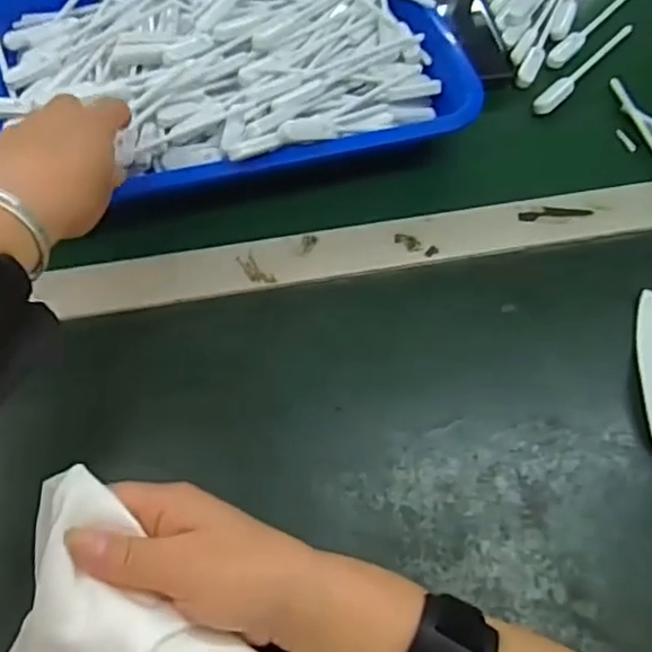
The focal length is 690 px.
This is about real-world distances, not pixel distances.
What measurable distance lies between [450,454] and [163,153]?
0.285 metres

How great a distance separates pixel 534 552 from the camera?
1.329 ft

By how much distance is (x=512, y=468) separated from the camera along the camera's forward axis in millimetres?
428

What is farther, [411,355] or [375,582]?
[411,355]

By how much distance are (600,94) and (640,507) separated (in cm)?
34.2

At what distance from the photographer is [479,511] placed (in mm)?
414

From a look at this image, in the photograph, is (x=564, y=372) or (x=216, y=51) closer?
(x=564, y=372)

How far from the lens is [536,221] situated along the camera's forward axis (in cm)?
52.1

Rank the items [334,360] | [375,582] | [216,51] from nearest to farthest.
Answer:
1. [375,582]
2. [334,360]
3. [216,51]

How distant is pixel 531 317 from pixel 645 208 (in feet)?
0.457

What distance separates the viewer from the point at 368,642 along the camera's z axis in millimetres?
317

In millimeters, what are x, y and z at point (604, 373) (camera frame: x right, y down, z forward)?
(174, 30, 462)

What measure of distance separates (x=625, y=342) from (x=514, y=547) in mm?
161

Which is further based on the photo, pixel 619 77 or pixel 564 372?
pixel 619 77

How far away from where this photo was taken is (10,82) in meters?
0.505

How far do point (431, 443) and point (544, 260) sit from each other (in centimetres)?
16.4

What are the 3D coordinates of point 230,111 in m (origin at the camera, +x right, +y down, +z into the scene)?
(-0.071, -0.158, 0.500)

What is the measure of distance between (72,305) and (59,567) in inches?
7.39

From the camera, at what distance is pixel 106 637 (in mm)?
293

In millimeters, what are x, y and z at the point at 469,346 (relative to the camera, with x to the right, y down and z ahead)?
(91, 13, 459)

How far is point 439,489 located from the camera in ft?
1.375

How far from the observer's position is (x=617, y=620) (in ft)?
1.286

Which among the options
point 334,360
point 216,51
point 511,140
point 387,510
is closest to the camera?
point 387,510
